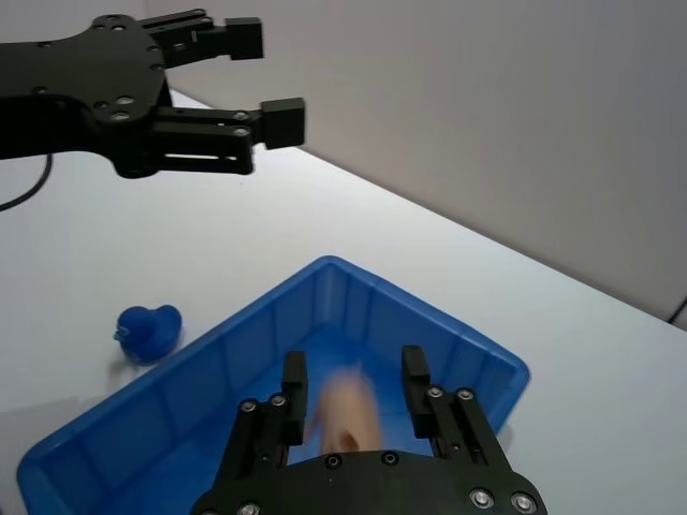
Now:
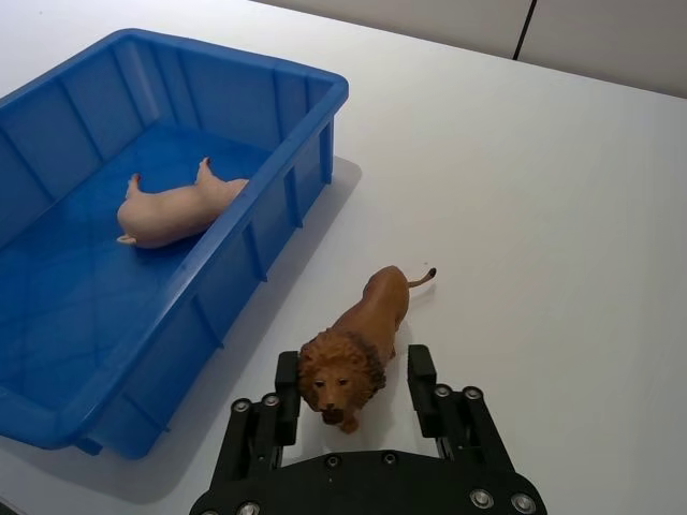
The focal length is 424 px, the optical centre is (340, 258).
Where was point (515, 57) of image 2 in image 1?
[671, 320]
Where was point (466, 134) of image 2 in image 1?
[622, 411]
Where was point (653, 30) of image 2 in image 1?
out of view
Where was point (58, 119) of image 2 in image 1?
[260, 332]
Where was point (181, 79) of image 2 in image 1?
[364, 306]
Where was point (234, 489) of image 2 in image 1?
on the gripper
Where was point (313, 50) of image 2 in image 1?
[468, 269]
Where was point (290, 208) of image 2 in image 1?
hidden
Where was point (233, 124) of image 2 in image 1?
[397, 353]
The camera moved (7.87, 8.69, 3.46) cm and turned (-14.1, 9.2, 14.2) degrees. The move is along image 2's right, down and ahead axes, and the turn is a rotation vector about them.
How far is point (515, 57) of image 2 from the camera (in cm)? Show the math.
Match in image 1: (671, 320)
Lens distortion: small
Without the rotation = (671, 320) rotated by (14.1, -9.2, -14.2) degrees = (570, 147)
Parallax in y = 147 - 57 = 90 px
Pixels from centre = 147 - 258 = -111 px
Depth = (focal length · move down - pixels from centre · move ahead) / parallax = (424 · 8.69 - (-111) · 3.46) / 90 = (3684.56 - (-384.06)) / 90 = 4068.62 / 90 = 45.2 cm
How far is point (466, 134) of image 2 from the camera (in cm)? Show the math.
Match in image 1: (622, 411)
Lens distortion: small
Without the rotation = (622, 411) rotated by (14.1, -9.2, -14.2) degrees = (538, 237)
Parallax in y = 237 - 134 = 103 px
Pixels from centre = 237 - 258 = -21 px
Depth = (focal length · move down - pixels from centre · move ahead) / parallax = (424 · 8.69 - (-21) · 3.46) / 103 = (3684.56 - (-72.66)) / 103 = 3757.22 / 103 = 36.5 cm
